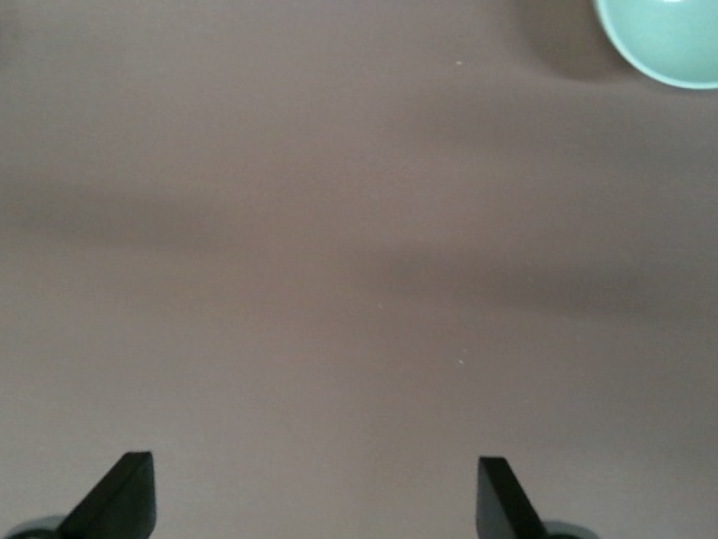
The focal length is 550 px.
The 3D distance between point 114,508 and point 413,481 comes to 379 mm.
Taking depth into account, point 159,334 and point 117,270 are 58 mm apart.
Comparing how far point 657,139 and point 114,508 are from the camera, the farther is point 657,139.
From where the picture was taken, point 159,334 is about 418 mm away.
